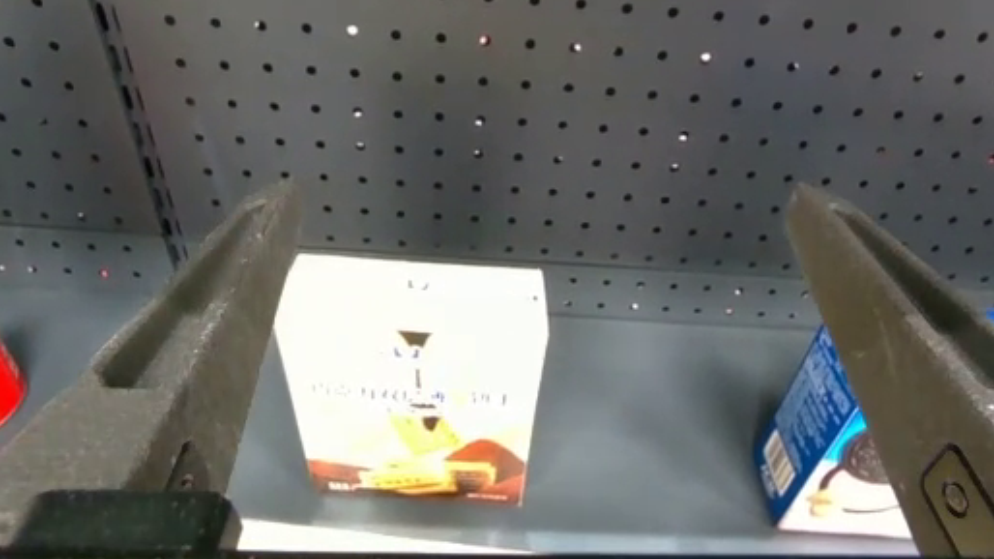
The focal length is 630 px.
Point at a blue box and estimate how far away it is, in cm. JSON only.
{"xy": [836, 441], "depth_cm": 32.4}
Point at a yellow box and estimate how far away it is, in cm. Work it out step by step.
Location: (410, 380)
Edge pixels: (283, 369), (538, 388)
Apparent span = √((538 − 283)² + (388 − 369)²) = 256 px
Physical span ≈ 11.8 cm
Depth = focal length × physical span / apparent span = 630 × 11.8 / 256 = 29.0 cm
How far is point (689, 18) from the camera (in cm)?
34.6
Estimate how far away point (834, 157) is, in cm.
40.0
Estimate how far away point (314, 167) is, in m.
0.403
